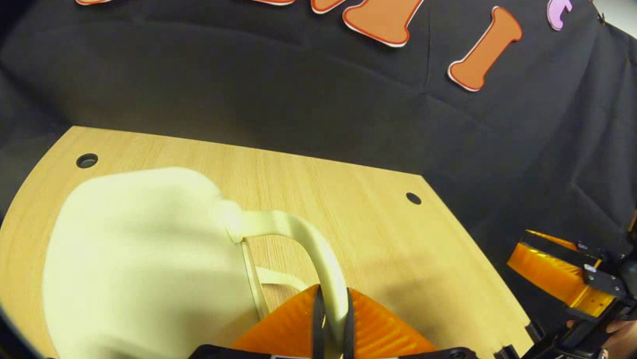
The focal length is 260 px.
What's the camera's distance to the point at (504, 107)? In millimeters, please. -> 592
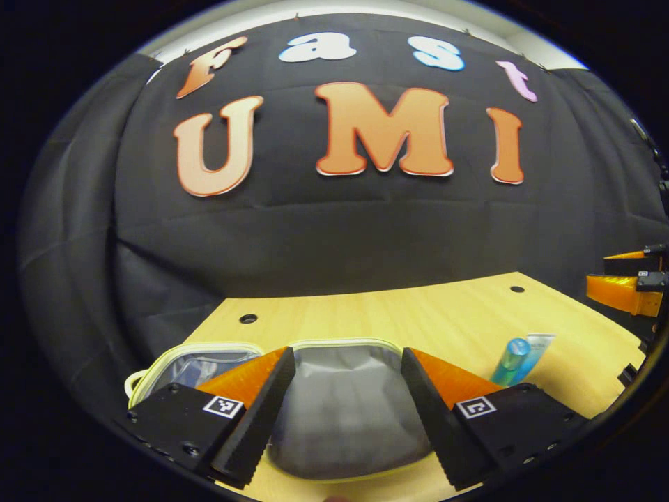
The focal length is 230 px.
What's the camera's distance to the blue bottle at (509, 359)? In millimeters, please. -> 187
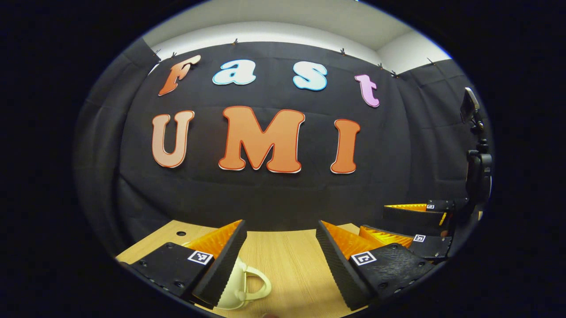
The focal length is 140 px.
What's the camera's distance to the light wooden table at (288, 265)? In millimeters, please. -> 404
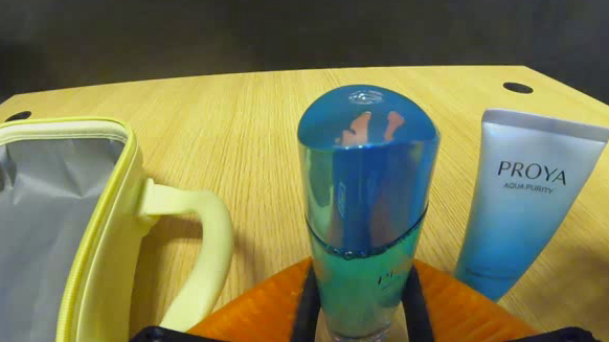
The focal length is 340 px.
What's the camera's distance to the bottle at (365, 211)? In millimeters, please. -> 83
